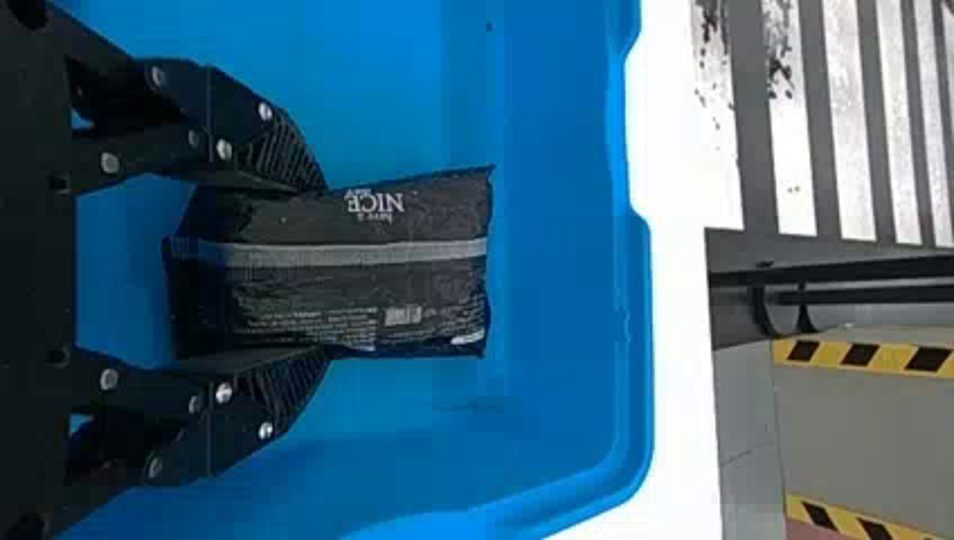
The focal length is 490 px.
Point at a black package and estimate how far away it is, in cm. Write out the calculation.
Position in the image: (345, 268)
Endpoints: (167, 267), (484, 260)
Size in the image = √((484 - 167)² + (267 - 260)²) = 317 px
Actual size ≈ 11.1 cm
Depth = focal length · actual size / size in the image = 490 · 11.1 / 317 = 17.2 cm
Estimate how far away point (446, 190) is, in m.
0.186
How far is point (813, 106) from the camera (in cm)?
228.3
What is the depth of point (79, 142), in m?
0.094
